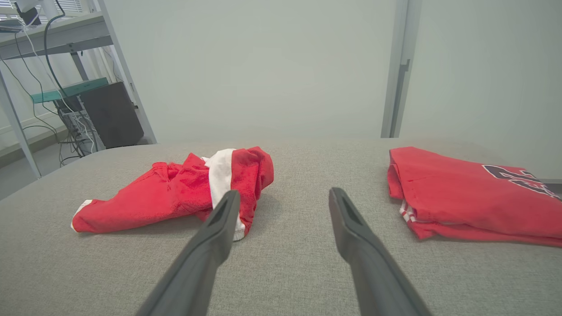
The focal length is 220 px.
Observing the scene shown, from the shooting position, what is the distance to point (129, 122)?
1853mm

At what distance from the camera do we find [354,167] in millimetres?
397

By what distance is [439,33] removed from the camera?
66.4 centimetres

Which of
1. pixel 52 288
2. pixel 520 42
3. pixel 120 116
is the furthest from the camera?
pixel 120 116

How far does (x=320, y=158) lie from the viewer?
1.439 ft

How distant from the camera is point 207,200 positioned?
0.881 feet

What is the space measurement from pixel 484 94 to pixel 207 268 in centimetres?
96.2

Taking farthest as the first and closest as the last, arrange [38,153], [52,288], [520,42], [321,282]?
[38,153] → [520,42] → [52,288] → [321,282]

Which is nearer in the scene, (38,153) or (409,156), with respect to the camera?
(409,156)

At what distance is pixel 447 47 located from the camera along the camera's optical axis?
676 mm

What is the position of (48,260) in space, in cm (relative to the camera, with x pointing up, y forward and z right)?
(-13.9, 27.9, -31.8)

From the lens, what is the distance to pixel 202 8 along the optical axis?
29.61 inches

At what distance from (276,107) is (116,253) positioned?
689mm

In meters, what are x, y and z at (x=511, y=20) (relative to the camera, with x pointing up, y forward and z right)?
(0.390, 0.615, 0.648)

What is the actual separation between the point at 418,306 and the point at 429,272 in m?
0.216

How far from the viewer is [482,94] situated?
71.1cm

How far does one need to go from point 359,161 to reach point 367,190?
0.095 metres

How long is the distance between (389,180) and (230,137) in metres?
0.737

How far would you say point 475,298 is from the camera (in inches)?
7.49

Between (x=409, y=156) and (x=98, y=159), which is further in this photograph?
(x=98, y=159)

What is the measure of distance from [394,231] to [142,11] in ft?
3.295

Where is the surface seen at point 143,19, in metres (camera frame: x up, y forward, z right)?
(0.485, 0.801, -0.482)

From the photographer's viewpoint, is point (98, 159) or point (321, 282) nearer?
point (321, 282)
